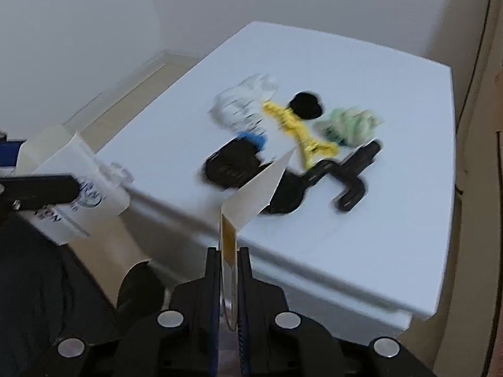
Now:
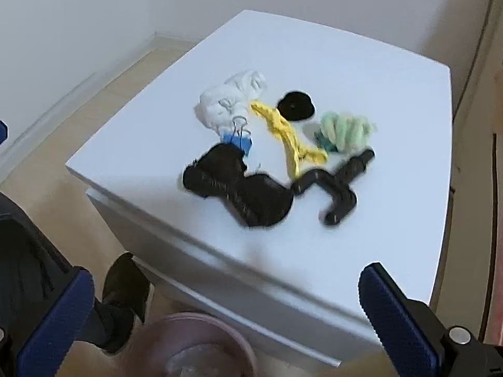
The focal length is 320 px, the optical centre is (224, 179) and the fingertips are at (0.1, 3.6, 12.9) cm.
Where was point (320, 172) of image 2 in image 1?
[331, 164]
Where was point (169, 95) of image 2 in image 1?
[185, 100]
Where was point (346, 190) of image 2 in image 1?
[356, 179]
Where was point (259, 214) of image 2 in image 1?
[274, 202]
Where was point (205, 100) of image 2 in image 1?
[220, 102]
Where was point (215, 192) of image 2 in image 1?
[234, 183]
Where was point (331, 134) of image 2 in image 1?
[340, 128]
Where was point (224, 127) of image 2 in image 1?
[239, 125]
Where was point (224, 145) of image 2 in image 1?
[239, 141]
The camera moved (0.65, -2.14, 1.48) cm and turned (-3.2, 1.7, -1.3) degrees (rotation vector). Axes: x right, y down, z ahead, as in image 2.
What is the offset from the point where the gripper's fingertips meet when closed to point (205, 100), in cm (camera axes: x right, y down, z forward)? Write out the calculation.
Match in image 1: (220, 102)
Lens distortion: too large to triangulate
Depth by eye ~ 29.3 cm
Right of the camera ~ -1.8 cm
Down from the camera ~ -7.4 cm
From the fingertips = (right, down, depth) - fingertips = (-1.8, -7.4, 29.3) - (0.1, 3.6, 12.9) = (-1.9, -11.0, 16.4) cm
Is that point where the fingertips would close? no
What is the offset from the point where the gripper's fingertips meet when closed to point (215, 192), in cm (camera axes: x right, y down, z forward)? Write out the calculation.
Match in image 1: (234, 183)
Lens distortion: small
With the camera's turn undone = (234, 183) rotated by (3.2, -1.7, 1.3) degrees = (225, 165)
Shift in y = 165 - 192 = -27 px
Pixels from centre = 165 - 179 = -14 px
Depth = (focal length * move down - pixels from centre * move ahead) / shift = (320 * (-2.14) - (-14) * 1.48) / (-27) = (-684.8 - (-20.72)) / (-27) = -664.08 / (-27) = 24.6 cm
Right of the camera = (x - centre x) * depth / focal length = (215 - 224) * 24.6 / 320 = -0.7 cm
Down from the camera = (y - centre y) * depth / focal length = (192 - 179) * 24.6 / 320 = 1.0 cm
From the fingertips = (right, down, depth) - fingertips = (-0.7, 1.0, 24.6) - (0.1, 3.6, 12.9) = (-0.8, -2.6, 11.7) cm
Is that point where the fingertips would close? no
